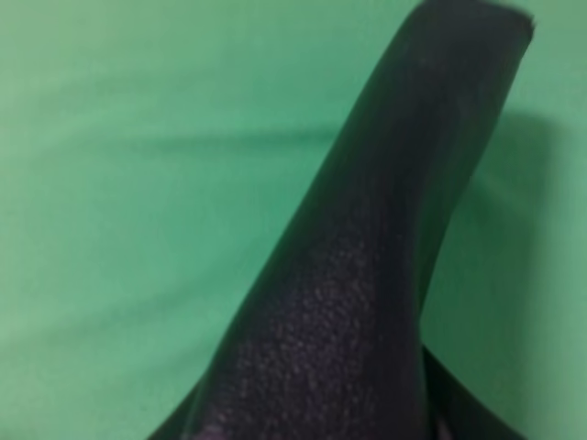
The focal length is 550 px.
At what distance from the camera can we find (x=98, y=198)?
0.203 meters

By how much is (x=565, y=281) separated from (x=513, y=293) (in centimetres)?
2.0

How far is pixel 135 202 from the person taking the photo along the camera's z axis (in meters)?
0.203

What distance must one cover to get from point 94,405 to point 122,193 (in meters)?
0.074

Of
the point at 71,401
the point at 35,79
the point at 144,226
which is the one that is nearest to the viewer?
the point at 71,401

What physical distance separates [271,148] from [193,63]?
0.170 feet

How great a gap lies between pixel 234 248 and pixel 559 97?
5.98 inches

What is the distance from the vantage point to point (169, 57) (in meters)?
0.231

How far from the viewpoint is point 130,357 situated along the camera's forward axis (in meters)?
0.180

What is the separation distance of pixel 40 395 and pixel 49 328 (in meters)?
0.021

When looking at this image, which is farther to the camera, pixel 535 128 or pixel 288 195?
pixel 535 128

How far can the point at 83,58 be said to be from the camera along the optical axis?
0.228m

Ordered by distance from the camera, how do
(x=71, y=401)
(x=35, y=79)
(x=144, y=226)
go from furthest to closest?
(x=35, y=79), (x=144, y=226), (x=71, y=401)

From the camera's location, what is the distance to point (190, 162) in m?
0.211

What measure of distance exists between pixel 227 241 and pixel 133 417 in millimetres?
65

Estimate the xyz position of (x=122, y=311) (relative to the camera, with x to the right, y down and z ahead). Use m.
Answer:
(-0.057, 0.029, 0.186)

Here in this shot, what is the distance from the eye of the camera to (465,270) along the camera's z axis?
0.200 metres

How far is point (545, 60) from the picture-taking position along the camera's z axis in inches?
9.60

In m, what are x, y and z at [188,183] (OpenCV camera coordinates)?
(-0.039, -0.015, 0.207)

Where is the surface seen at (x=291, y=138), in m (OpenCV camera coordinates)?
(0.000, -0.034, 0.219)

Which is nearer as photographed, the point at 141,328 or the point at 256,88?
the point at 141,328

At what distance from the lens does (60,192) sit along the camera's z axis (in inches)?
7.97

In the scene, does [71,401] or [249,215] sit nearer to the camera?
[71,401]
